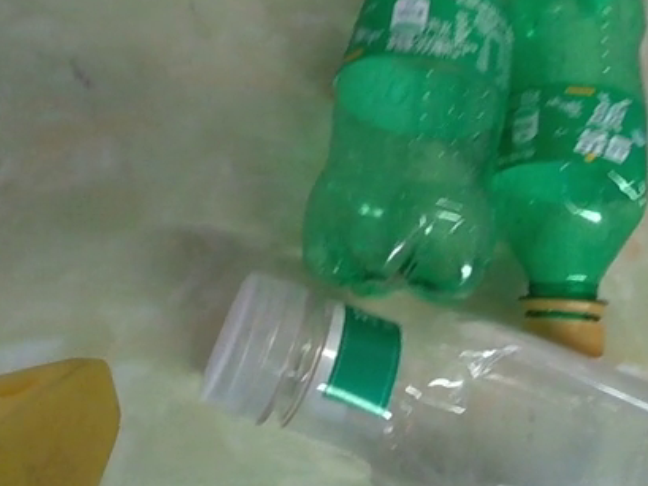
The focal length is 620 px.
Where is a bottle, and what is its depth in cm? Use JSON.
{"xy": [401, 214], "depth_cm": 18.3}
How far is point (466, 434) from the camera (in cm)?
17.2
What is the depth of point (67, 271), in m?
0.183
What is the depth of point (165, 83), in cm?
21.1
